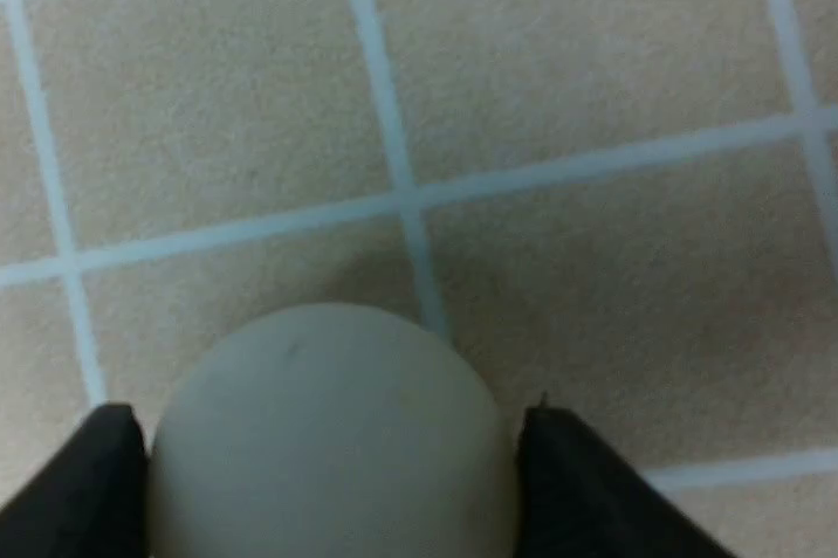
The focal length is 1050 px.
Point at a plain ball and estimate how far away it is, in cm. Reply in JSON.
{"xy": [335, 502], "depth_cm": 9.8}
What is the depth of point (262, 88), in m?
0.137
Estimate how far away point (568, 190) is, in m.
0.129
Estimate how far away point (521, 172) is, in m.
0.130
